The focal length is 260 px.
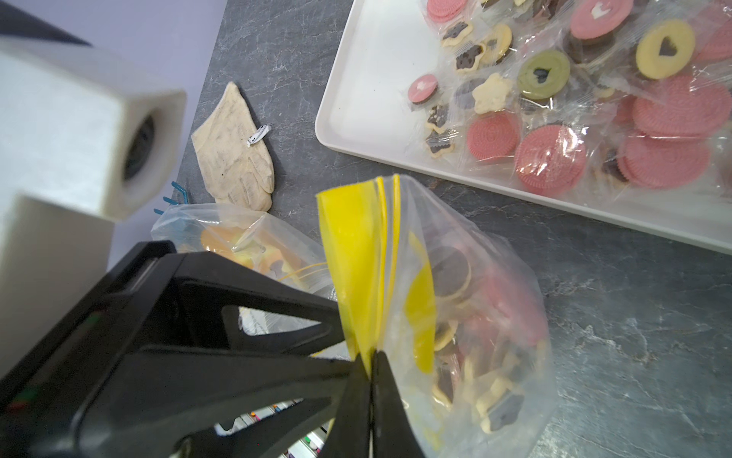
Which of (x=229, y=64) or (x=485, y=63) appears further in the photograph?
(x=229, y=64)

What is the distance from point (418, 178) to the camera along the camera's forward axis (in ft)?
0.880

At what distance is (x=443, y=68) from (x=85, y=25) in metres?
0.542

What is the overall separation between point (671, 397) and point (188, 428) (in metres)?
0.272

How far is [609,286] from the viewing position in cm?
18.8

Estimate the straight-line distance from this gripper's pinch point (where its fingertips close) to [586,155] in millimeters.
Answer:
194

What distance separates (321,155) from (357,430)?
1.010 feet

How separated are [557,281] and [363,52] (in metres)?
0.303

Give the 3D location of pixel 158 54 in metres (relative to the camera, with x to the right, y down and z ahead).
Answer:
(-0.376, -0.280, 0.458)

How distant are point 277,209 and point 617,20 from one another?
36.2 centimetres

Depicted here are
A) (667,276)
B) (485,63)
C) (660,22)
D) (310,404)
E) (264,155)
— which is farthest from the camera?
(264,155)

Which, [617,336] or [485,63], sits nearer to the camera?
[617,336]

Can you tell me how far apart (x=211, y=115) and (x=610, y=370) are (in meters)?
0.604

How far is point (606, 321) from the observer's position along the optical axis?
18.6 centimetres

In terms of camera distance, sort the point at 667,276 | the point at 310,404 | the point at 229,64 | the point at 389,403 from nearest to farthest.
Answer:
the point at 389,403
the point at 310,404
the point at 667,276
the point at 229,64

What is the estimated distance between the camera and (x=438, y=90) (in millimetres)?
257

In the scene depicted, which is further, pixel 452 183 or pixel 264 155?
pixel 264 155

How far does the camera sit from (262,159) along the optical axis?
37.7 centimetres

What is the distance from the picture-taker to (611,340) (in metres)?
0.184

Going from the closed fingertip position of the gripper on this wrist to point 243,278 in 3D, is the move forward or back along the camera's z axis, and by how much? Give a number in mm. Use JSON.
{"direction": "forward", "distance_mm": 22}

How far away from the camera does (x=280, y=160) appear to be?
37.1 cm

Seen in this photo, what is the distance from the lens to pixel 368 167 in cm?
29.9

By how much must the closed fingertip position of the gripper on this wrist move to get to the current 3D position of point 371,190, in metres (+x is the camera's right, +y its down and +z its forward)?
(0.001, -0.062, 0.005)

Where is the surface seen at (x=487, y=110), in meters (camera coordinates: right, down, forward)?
(0.098, -0.085, 0.209)

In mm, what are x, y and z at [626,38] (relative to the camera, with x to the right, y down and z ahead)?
(163, -108, 161)

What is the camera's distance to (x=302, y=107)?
0.362 m

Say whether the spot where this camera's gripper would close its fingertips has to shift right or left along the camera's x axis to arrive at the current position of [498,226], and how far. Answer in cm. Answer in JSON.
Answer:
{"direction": "right", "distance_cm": 11.5}
